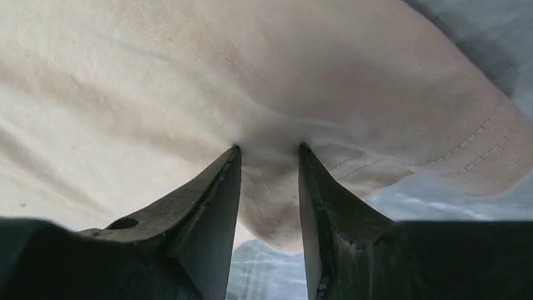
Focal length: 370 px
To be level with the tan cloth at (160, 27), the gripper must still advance 0.010 m.
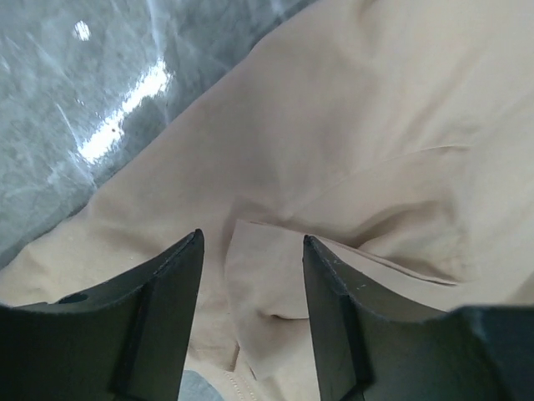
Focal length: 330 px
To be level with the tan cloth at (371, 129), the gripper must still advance 0.067 m.
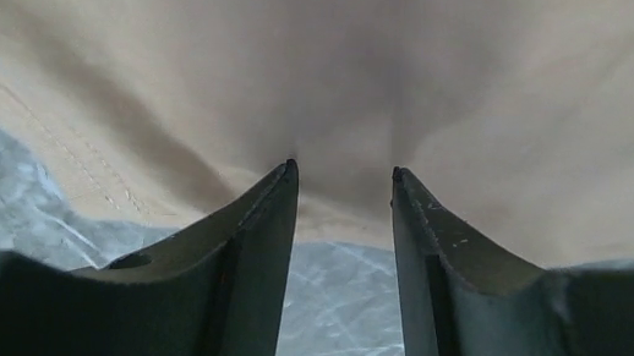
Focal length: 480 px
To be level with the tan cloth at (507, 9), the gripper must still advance 0.031 m.
